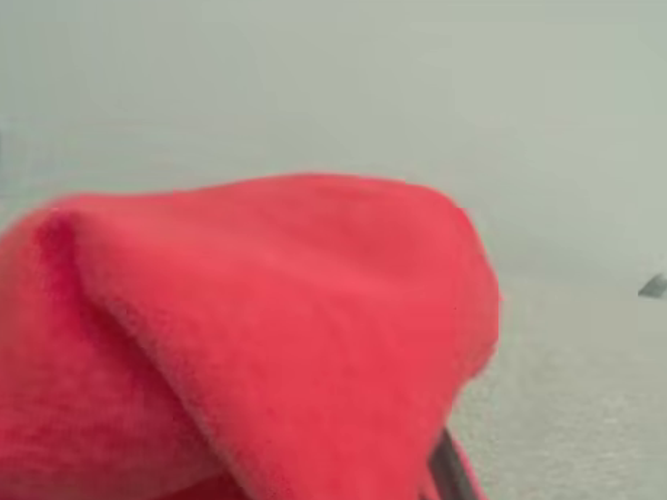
In this image, which is closer: the point at (366, 99) or the point at (592, 183)?
a. the point at (366, 99)
b. the point at (592, 183)
a. the point at (366, 99)
In this picture, how far from the camera is the point at (600, 355)?
a. 26.2 inches
b. 17.8 inches
b. 17.8 inches
Tell me which of the point at (631, 198) and the point at (128, 140) sits nearer to the lens.
a. the point at (128, 140)
b. the point at (631, 198)
a. the point at (128, 140)
